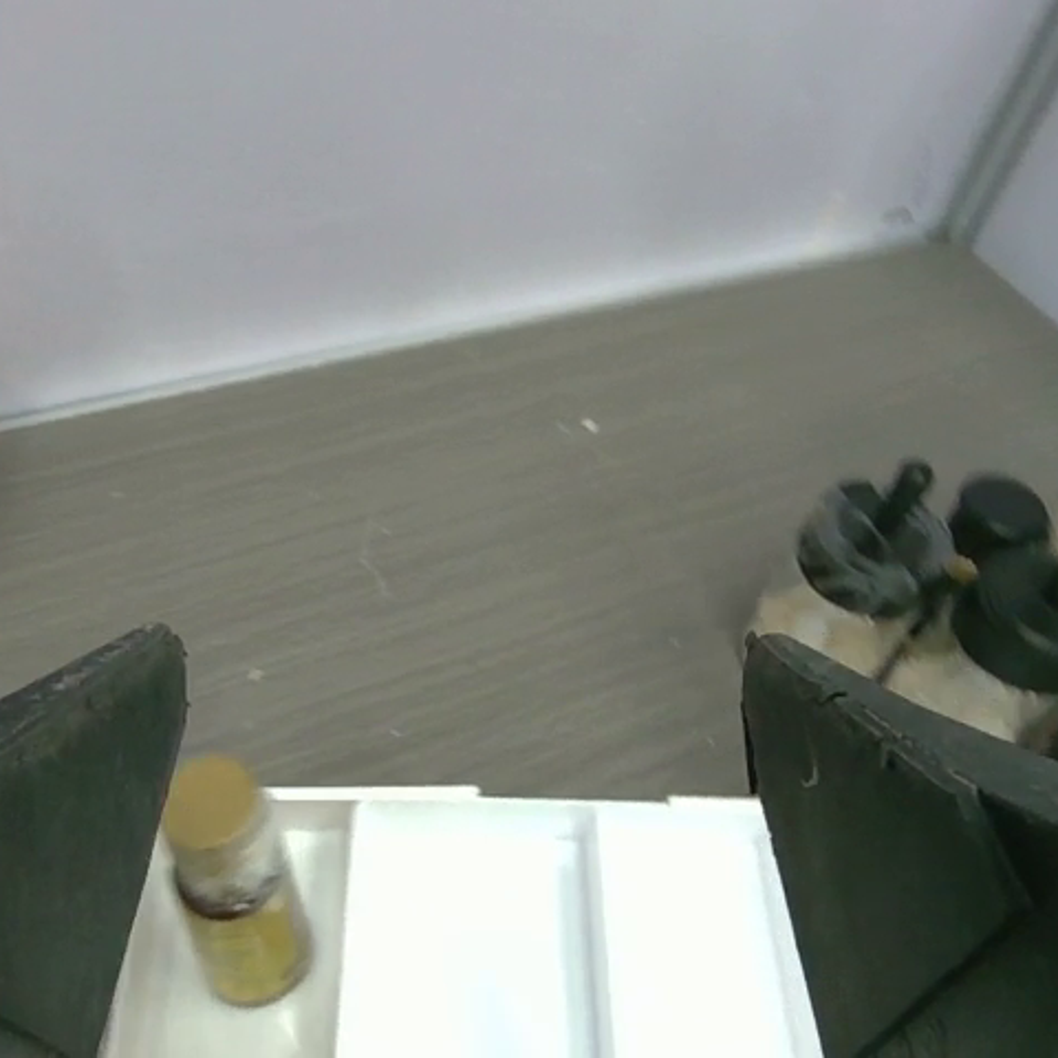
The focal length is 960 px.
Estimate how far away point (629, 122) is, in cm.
60.8
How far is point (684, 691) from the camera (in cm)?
48.3
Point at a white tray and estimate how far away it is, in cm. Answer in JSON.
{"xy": [545, 926], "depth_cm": 39.7}
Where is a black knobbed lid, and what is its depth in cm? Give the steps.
Location: (1039, 627)
Edge pixels: (1034, 549), (1043, 692)
Apparent span = sqrt((1043 - 1034)**2 + (692 - 549)**2) = 143 px
Physical span ~ 6.3 cm
Depth = focal length * physical span / apparent span = 960 * 6.3 / 143 = 42.3 cm
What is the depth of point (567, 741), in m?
0.460
